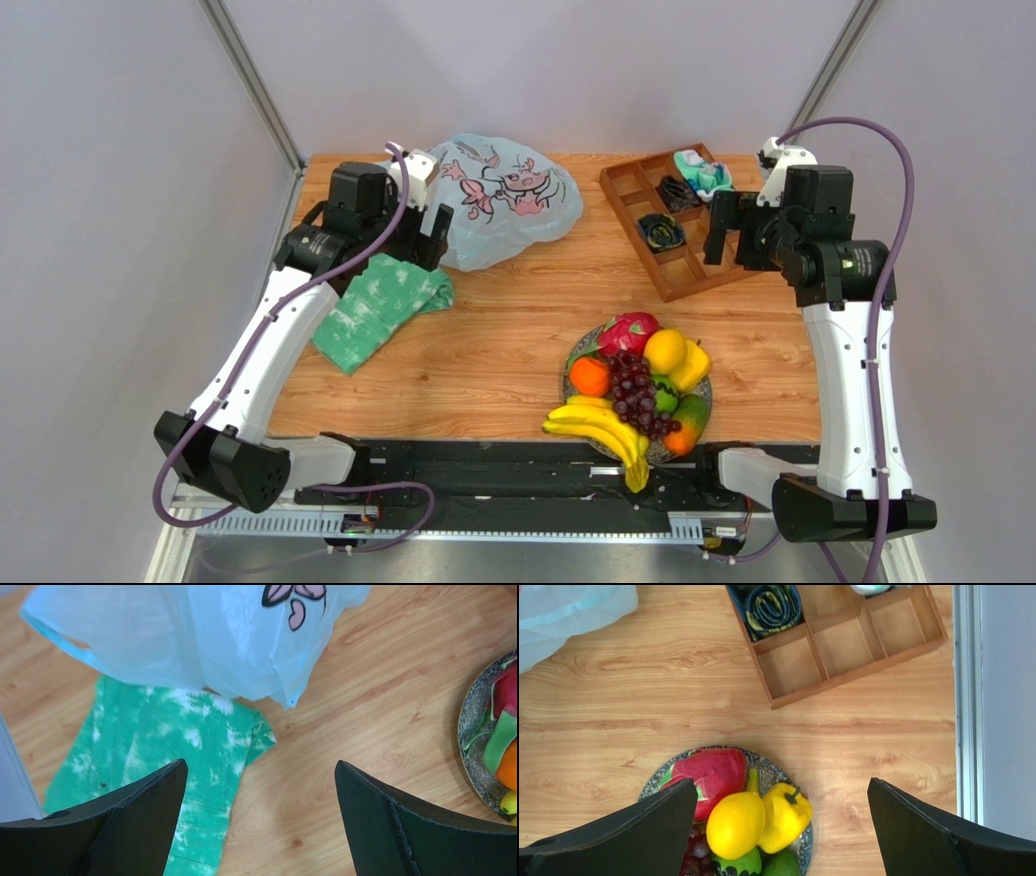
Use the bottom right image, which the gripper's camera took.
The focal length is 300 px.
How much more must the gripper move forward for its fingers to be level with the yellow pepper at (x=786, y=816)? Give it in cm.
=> 9.3 centimeters.
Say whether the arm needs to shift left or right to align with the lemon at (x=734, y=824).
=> Left.
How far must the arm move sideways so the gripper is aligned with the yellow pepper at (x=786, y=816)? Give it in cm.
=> 0.5 centimeters right.
